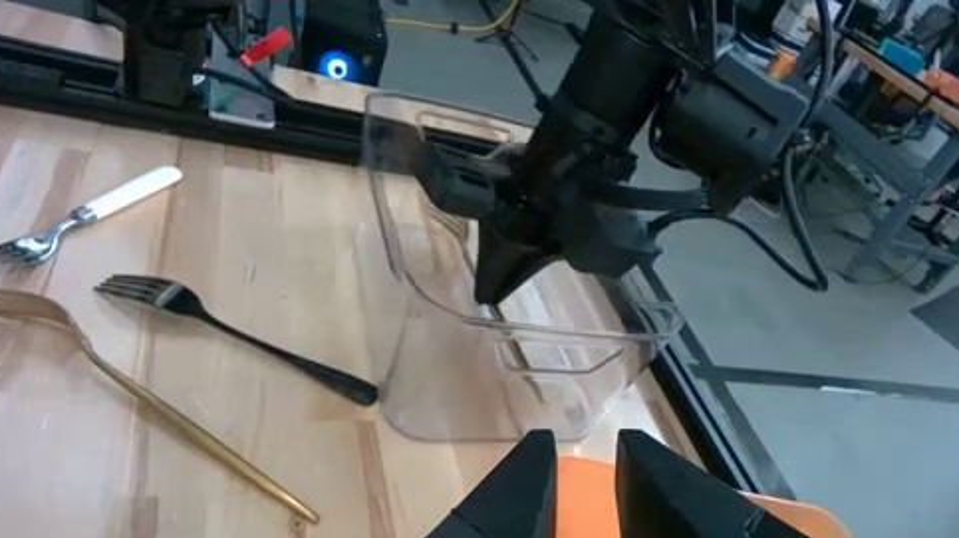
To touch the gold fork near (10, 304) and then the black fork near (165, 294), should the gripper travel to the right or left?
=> right
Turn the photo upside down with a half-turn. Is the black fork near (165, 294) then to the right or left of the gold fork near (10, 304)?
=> left
